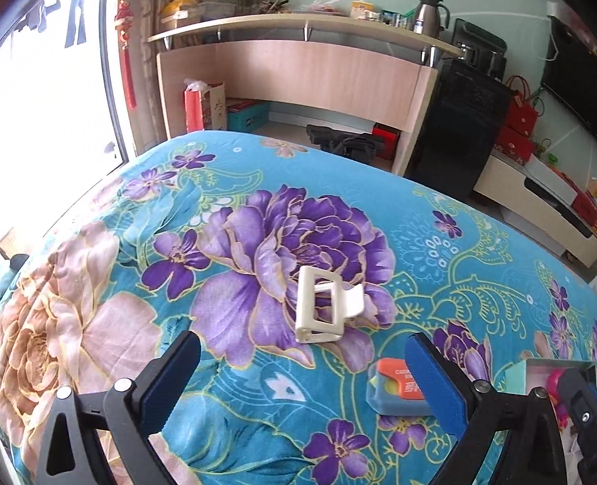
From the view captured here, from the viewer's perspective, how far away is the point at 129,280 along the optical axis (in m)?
0.184

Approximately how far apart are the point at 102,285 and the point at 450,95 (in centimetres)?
125.1

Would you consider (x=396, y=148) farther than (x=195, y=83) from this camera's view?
Yes

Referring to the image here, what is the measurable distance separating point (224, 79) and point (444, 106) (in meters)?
1.264

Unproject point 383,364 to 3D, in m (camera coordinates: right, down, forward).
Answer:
(0.058, 0.081, 0.144)

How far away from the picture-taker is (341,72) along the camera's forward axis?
41.32 inches

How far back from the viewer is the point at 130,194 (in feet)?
0.864

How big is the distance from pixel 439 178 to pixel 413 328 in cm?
114.3

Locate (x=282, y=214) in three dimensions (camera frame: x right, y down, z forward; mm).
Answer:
(-17, -31, 263)

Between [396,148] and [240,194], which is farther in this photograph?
[396,148]

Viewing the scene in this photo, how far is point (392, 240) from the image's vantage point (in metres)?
0.249

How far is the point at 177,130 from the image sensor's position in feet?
3.838

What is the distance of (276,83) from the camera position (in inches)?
47.77

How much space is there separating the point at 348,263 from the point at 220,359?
140 millimetres

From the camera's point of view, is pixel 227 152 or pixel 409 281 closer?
pixel 409 281

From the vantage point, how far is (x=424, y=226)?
26.7cm

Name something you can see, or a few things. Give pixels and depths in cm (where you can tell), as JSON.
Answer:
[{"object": "desk", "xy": [336, 72], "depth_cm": 105.8}, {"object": "cream hair clip", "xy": [322, 311], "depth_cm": 19.2}, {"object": "teal-rimmed box", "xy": [517, 373]}]

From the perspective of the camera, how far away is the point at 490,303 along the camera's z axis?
0.203 meters
